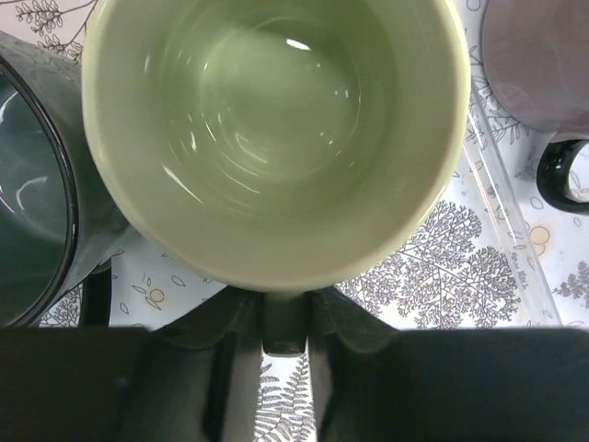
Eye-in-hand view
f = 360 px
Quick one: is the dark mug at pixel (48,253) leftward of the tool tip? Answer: Yes.
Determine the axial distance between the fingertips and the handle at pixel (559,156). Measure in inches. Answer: Approximately 1.8 in.
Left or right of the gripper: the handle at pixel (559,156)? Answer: Right.
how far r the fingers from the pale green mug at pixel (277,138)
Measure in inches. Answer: Approximately 2.1 in.
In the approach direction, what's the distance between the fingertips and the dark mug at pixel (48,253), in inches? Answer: Approximately 0.4 in.
